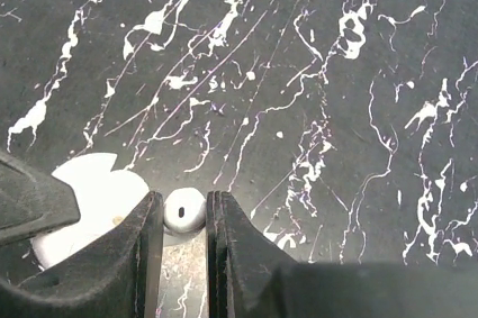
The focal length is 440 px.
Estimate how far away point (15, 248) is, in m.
0.26
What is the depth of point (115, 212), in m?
0.16
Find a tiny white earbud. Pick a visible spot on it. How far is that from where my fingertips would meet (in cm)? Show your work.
Where the fingertips would meet: pixel (185, 200), depth ≈ 14.9 cm
Tiny white earbud: pixel (185, 205), depth ≈ 14.6 cm
Forward = object depth − fingertip depth = 14.6 − 14.9 = -0.3 cm
Right of the fingertips ≈ 0.0 cm
Down from the fingertips ≈ 0.1 cm
Distance = √(forward² + right² + down²) = √((-0.3)² + 0.0² + 0.1²) = 0.3 cm
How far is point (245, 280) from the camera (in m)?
0.07
